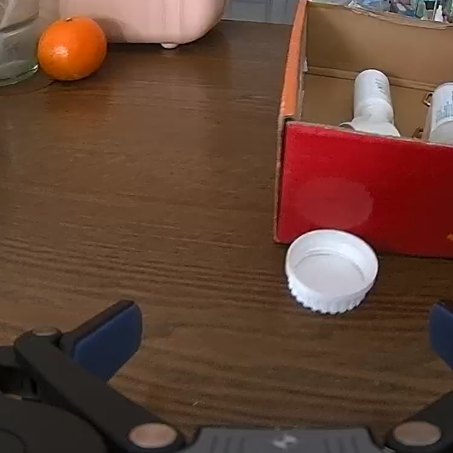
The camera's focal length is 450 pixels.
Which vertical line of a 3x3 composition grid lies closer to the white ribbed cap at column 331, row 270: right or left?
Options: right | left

right

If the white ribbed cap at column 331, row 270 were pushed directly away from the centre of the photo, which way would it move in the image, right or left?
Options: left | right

right

